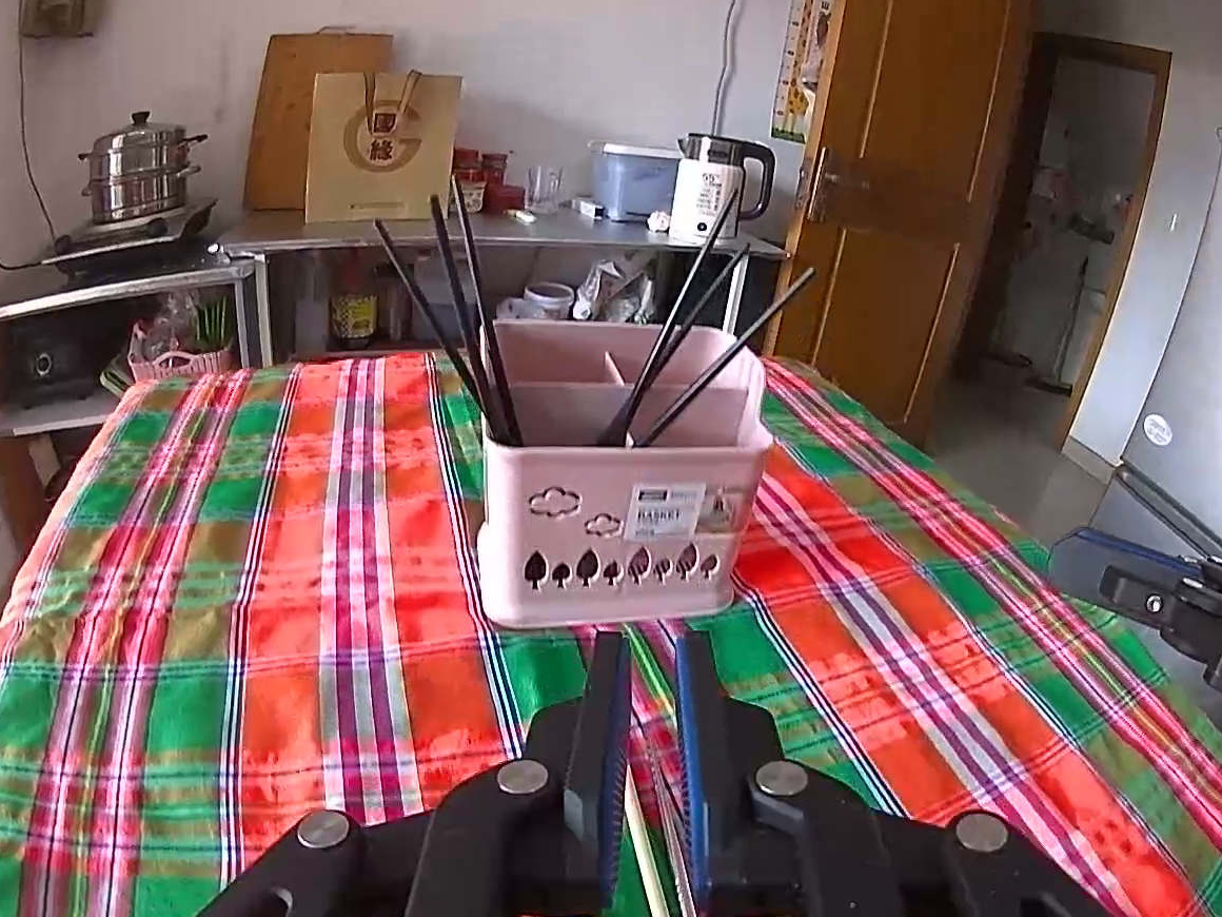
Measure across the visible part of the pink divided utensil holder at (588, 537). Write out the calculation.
True size ~ 13.8 cm
Opposite edges: (486, 470), (756, 487)
Size in pixels = sqrt((756 - 486)**2 + (487 - 470)**2) = 271 px
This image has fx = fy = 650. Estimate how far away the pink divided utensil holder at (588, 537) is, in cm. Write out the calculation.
Depth = focal length * true size / size in pixels = 650 * 13.8 / 271 = 33.1 cm
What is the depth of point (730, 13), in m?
1.43
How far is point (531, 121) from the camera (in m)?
1.42
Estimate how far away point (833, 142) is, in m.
1.29
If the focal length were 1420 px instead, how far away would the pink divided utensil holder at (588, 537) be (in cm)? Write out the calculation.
Depth = focal length * true size / size in pixels = 1420 * 13.8 / 271 = 72.3 cm
